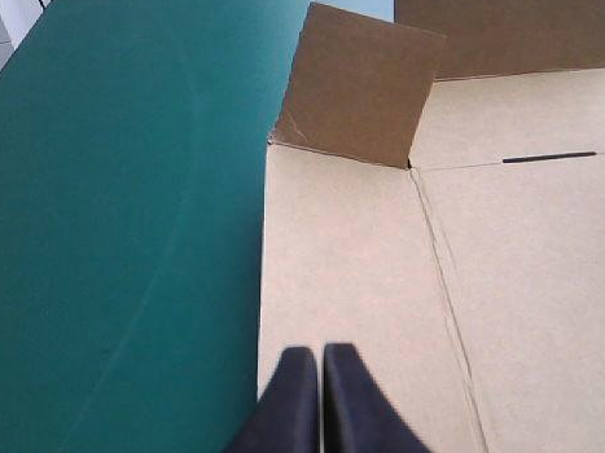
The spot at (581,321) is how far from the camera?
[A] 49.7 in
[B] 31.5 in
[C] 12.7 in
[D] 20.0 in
C

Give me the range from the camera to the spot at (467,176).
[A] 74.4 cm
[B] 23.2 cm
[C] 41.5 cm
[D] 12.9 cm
C

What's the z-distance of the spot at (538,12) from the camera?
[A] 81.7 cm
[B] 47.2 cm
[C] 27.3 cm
B

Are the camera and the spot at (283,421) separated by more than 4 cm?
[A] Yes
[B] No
A

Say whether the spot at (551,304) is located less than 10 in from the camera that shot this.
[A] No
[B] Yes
A

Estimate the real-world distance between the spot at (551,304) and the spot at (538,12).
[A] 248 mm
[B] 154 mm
A

